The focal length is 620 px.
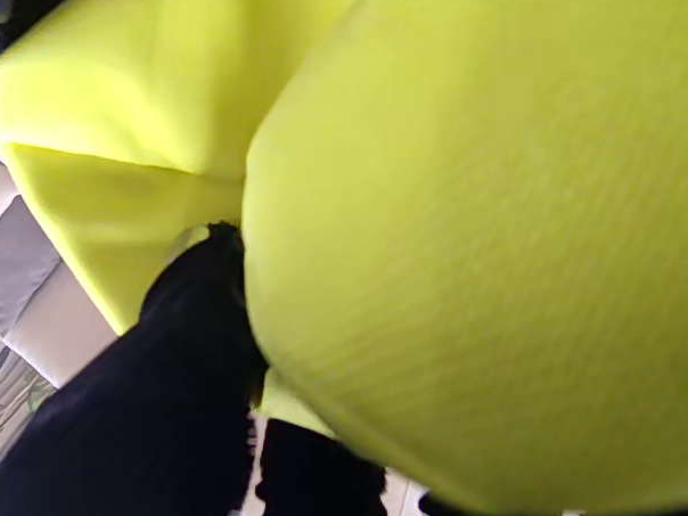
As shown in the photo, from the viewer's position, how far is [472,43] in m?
0.075

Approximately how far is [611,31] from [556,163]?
1.5 centimetres

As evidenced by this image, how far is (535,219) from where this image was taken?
7.1 cm

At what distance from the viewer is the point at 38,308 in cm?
81.2

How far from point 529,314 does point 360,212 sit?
24 millimetres

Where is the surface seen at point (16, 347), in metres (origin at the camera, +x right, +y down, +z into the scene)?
(-0.430, 0.118, 0.796)

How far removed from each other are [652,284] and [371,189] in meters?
0.034

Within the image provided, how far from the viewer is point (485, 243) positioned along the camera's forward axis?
2.90 inches

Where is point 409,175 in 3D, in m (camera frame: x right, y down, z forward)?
(0.008, -0.010, 0.078)

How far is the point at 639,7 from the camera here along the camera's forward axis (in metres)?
0.068

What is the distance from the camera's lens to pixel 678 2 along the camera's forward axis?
66 mm

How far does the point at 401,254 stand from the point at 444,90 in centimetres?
2.0

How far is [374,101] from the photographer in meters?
0.080

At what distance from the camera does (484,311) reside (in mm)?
74

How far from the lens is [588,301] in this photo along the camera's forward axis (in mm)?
70

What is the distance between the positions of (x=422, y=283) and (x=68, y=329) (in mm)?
796

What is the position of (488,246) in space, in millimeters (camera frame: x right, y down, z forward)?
(17, -1, 74)
